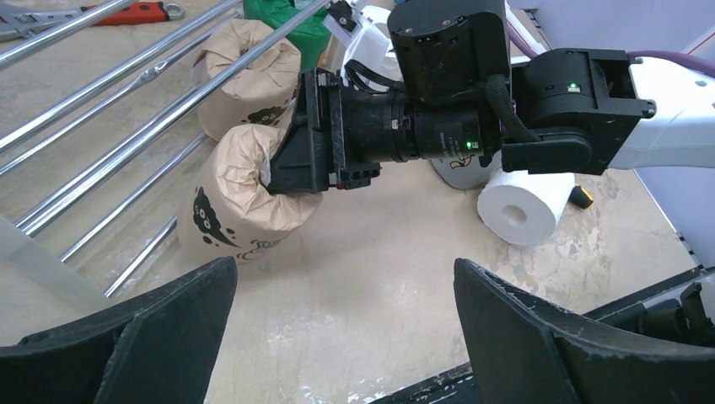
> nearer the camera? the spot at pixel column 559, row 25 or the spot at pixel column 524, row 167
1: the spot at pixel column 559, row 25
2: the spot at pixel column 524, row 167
2
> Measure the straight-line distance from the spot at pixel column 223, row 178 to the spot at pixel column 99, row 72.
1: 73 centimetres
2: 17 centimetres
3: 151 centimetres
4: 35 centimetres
4
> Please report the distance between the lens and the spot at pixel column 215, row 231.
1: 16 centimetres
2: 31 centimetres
2
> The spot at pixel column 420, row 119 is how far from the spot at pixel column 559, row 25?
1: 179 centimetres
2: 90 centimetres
2
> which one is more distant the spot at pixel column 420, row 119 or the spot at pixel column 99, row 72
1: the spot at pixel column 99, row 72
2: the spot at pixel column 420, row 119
1
